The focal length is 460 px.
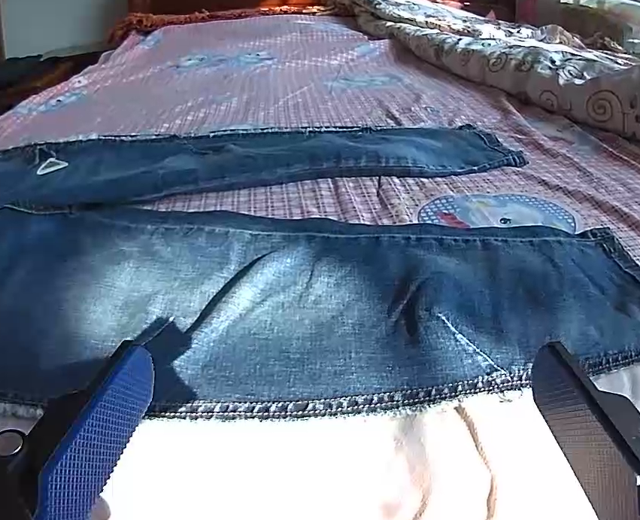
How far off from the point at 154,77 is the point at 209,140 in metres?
0.553

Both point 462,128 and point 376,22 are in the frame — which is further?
point 376,22

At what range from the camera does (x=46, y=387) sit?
0.236m

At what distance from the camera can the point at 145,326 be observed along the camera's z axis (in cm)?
28.3

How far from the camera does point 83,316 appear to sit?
0.944ft

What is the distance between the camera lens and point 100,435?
3.26 inches

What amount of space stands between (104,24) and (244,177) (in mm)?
1969

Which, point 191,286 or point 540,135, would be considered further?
point 540,135

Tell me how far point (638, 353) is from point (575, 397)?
23.9 centimetres

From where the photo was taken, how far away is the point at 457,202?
16.87 inches

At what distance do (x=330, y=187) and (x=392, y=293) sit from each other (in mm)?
179

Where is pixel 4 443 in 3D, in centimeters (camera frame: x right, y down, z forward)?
(-5.8, 3.5, 6.7)

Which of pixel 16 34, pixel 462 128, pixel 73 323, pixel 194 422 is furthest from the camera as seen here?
pixel 16 34

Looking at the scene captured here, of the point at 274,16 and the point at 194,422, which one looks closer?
the point at 194,422

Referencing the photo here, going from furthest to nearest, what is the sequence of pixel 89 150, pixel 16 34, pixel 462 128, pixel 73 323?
pixel 16 34
pixel 462 128
pixel 89 150
pixel 73 323

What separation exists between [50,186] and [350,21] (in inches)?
51.30

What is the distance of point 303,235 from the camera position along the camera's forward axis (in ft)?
1.195

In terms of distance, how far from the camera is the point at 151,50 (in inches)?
47.66

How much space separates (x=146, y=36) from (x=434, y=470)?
1.556 m

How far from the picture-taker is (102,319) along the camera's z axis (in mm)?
286

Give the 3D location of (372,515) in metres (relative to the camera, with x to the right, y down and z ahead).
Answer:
(0.023, 0.122, 0.197)

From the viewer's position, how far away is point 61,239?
1.169ft

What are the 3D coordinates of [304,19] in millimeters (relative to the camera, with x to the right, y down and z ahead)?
(-62, -815, 1436)
